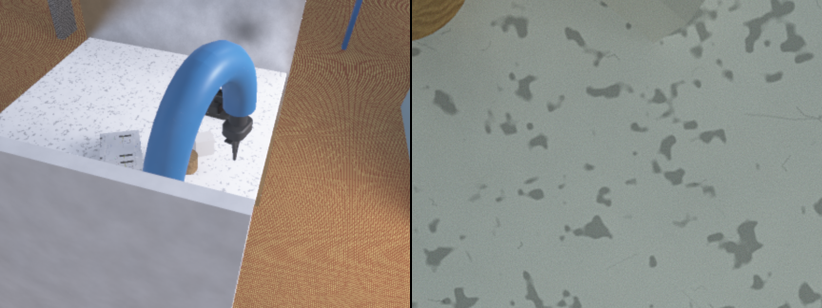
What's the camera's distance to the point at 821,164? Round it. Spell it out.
Nineteen centimetres
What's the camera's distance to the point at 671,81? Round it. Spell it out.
Eighteen centimetres
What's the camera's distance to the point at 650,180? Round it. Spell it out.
Nineteen centimetres
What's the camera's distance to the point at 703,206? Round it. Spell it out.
Nineteen centimetres
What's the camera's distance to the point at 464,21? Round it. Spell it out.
Eighteen centimetres
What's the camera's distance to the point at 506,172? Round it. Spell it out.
Eighteen centimetres
